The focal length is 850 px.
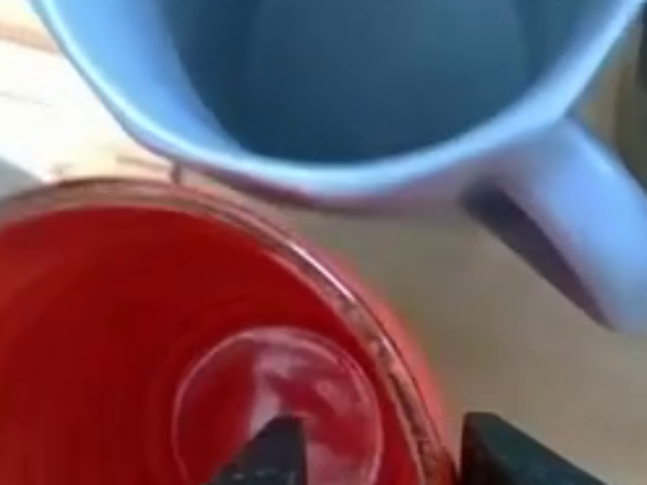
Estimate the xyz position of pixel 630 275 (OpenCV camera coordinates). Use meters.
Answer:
(0.043, 0.005, 0.119)

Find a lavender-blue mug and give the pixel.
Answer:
(358, 19)

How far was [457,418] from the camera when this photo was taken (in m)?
0.199

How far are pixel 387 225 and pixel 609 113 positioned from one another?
0.056 meters

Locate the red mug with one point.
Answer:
[71,475]

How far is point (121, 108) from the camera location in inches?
4.36

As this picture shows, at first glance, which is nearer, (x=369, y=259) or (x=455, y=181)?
(x=455, y=181)

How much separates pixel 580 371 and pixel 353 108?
81 mm

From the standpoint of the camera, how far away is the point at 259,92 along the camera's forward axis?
204 mm

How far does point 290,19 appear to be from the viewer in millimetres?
205

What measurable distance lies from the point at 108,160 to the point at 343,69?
3.84 inches

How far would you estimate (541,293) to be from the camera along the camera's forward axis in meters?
0.199

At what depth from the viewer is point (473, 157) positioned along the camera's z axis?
10.5 cm

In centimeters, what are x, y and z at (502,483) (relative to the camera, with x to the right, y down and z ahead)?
(1.8, 2.5, 8.5)

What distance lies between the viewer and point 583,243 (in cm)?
11.8

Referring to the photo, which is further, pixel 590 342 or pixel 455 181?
pixel 590 342

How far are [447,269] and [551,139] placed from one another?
0.089m

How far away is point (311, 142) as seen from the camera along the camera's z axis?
201 millimetres
